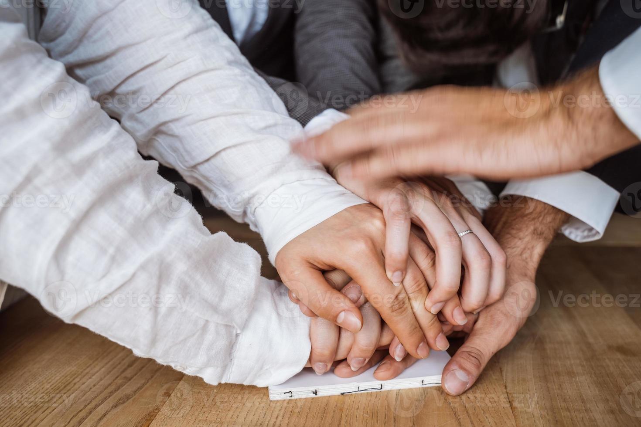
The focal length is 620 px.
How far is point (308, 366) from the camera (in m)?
0.509
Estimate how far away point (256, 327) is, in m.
0.491
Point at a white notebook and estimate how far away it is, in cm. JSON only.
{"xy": [360, 381], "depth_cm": 49.8}
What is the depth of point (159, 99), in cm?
58.8
